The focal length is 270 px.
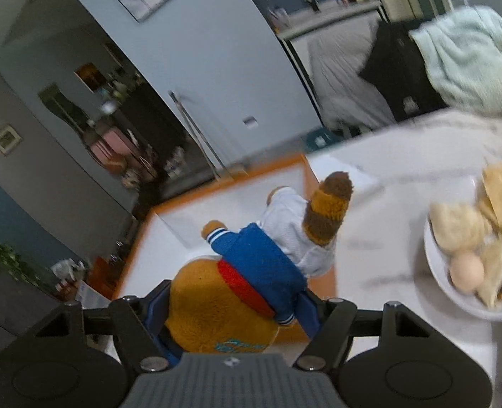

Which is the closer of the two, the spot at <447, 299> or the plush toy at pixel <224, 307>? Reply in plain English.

That's the plush toy at pixel <224, 307>.

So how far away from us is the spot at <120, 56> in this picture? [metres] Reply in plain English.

3.179 m or so.

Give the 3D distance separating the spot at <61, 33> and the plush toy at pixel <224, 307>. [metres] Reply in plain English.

Approximately 3.892 m.

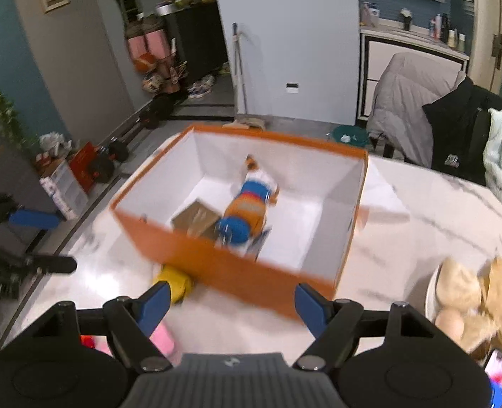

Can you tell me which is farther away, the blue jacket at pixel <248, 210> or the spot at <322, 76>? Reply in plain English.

Farther: the spot at <322, 76>

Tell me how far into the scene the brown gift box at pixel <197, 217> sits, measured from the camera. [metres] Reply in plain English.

Looks like 0.389 m.

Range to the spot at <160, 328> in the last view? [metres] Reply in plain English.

Estimated at 0.294 m.

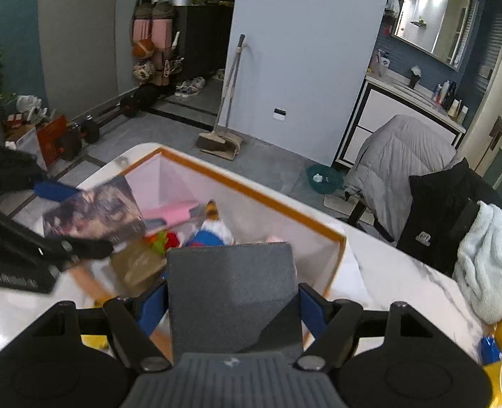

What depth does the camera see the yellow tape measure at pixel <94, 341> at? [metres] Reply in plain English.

Its depth is about 0.246 m.

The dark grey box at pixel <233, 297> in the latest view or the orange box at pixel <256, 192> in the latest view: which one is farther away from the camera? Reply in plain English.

The orange box.

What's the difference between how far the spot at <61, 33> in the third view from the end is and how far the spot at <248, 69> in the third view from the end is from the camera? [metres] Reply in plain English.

My estimate is 0.586 m.

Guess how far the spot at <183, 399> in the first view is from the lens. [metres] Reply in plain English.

The camera is 0.040 m from the spot at <183, 399> in the first view.

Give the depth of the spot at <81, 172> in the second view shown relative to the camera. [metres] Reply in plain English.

1.711 m from the camera.

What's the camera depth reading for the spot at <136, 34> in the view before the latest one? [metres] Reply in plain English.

Depth: 2.193 m.

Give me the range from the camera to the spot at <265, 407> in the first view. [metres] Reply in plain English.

Its depth is about 0.040 m.

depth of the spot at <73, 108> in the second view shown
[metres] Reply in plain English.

That's 1.786 m.

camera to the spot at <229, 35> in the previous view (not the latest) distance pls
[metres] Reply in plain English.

1.596 m.

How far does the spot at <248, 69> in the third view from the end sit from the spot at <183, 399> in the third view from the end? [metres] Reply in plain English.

I get 1.857 m.

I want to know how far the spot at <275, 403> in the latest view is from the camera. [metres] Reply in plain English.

I'd estimate 0.041 m.

